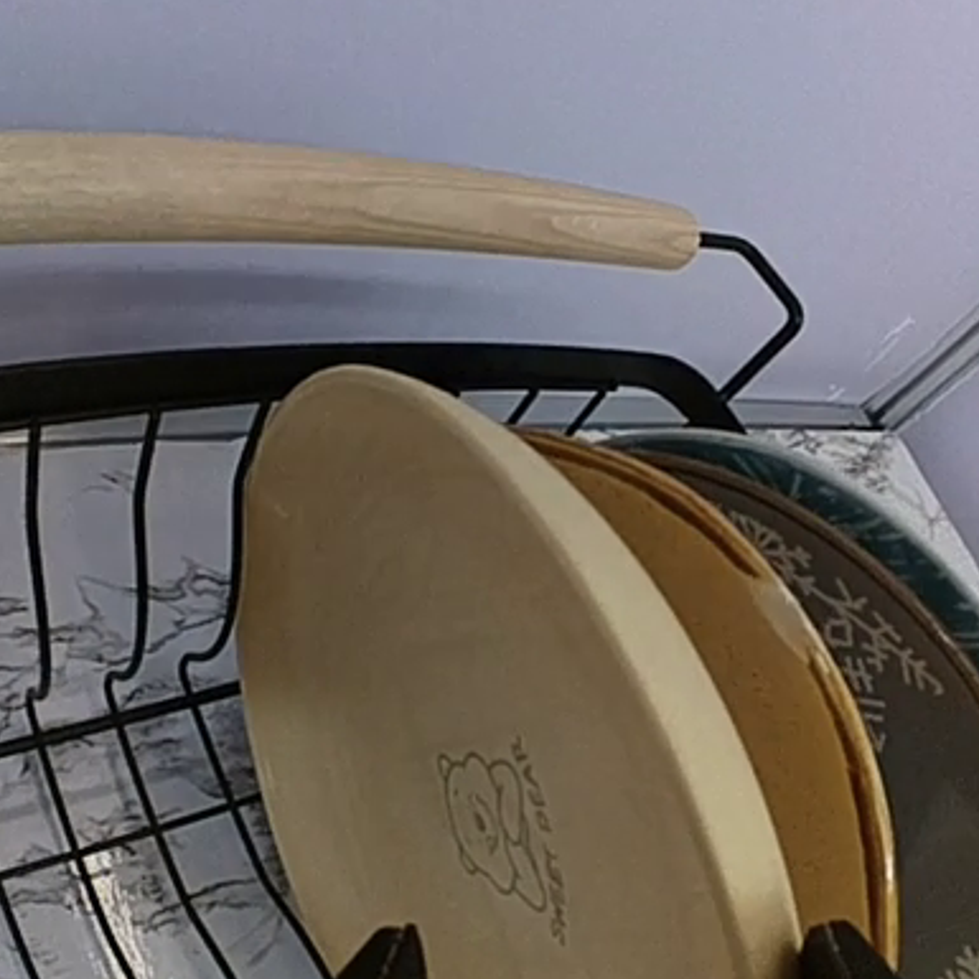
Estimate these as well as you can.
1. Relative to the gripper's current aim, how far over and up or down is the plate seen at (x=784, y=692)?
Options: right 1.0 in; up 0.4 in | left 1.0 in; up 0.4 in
right 1.0 in; up 0.4 in
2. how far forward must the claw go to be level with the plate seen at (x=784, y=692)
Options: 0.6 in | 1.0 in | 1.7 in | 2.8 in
1.7 in
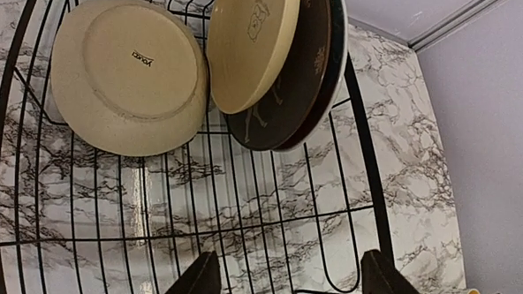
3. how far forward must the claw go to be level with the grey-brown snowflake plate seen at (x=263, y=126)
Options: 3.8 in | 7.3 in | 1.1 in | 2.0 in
7.3 in
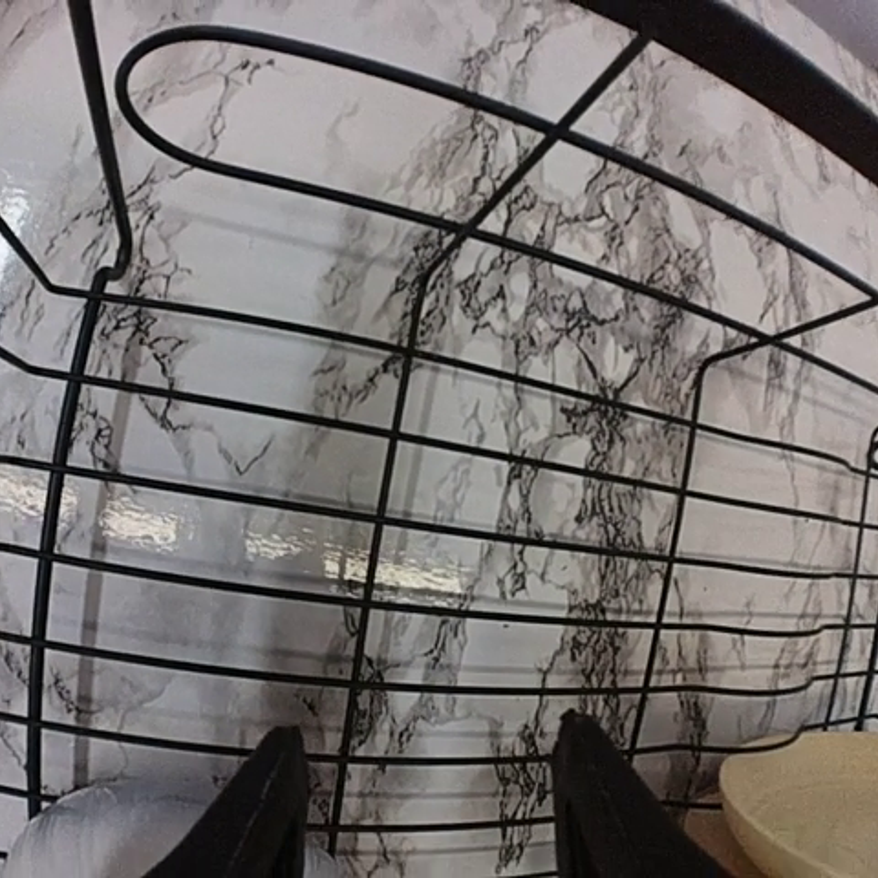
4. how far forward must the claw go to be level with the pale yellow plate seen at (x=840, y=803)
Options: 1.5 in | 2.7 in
1.5 in
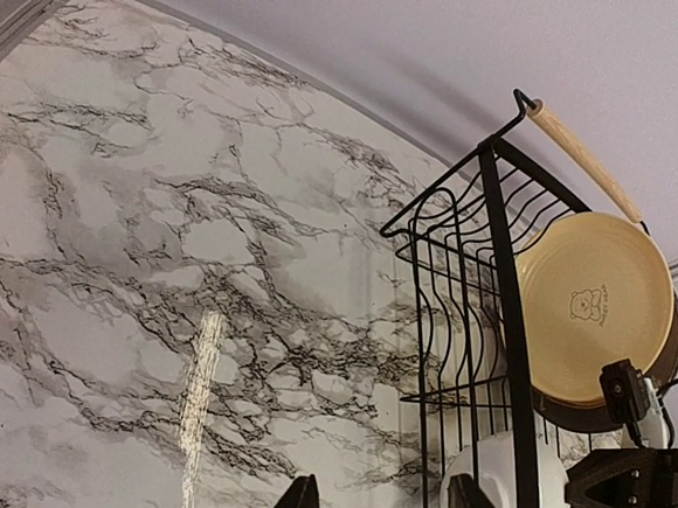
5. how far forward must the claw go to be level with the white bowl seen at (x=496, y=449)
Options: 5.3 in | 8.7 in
5.3 in
